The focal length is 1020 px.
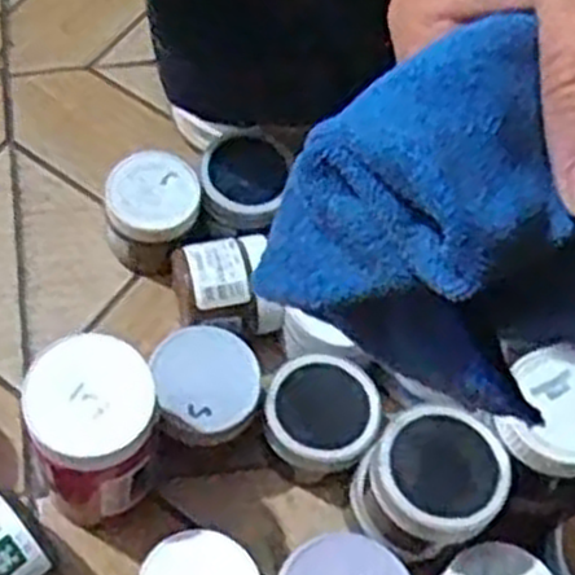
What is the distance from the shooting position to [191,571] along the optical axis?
0.49 meters

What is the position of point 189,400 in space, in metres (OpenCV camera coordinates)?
(-0.051, 0.058, 0.530)

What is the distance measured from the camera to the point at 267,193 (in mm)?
610

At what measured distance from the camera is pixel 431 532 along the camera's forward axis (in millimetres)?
493

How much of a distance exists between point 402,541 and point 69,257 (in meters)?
0.25

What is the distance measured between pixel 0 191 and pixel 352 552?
1.074 ft

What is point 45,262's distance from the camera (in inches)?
24.13

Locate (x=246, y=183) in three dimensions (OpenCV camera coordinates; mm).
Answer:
(-25, -63, 612)

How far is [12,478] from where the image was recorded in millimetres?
554

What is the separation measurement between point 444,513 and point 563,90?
0.967 ft

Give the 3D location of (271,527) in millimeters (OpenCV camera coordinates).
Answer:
(-10, 128, 560)

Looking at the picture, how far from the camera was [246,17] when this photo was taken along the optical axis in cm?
53.6

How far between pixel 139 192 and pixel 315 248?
371 millimetres

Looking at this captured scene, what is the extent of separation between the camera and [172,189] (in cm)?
58.8

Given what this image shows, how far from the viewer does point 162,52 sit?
53.1cm

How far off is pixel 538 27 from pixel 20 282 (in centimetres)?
43.0

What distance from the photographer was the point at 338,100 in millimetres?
582
